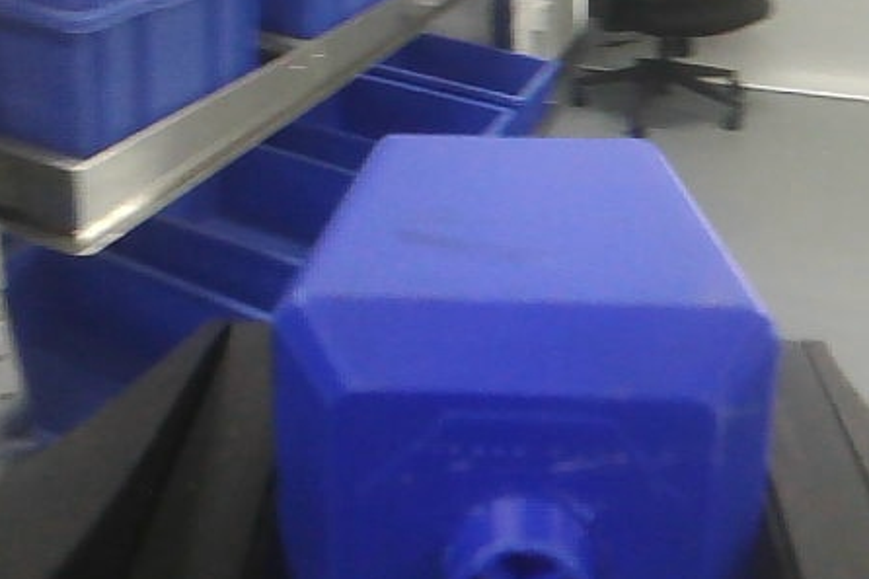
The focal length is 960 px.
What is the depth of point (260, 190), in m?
1.85
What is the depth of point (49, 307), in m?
1.55
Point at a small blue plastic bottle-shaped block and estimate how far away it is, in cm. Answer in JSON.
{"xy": [521, 279], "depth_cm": 8.7}
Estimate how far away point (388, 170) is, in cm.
11.7
